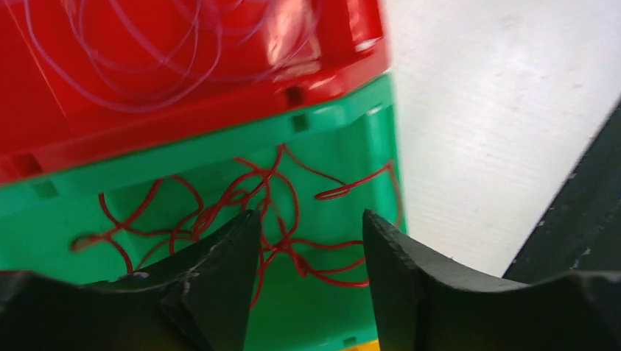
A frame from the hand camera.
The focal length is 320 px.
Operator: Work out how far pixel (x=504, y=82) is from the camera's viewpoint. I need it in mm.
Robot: The depth is 209 mm.
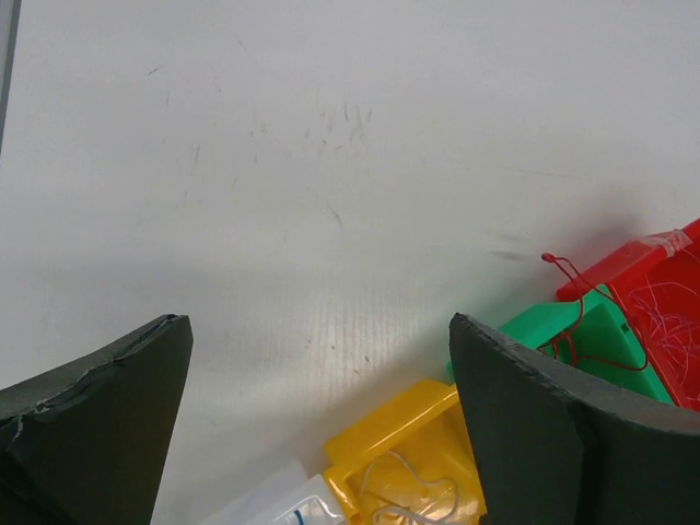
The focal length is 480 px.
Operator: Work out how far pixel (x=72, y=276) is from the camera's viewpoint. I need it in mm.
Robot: The depth is 346 mm.
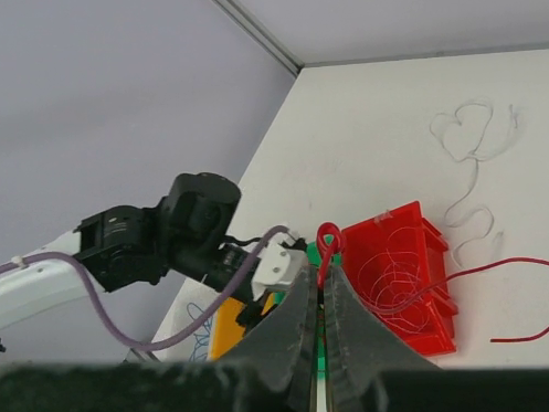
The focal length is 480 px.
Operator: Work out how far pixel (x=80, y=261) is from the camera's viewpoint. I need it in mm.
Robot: The depth is 495 mm.
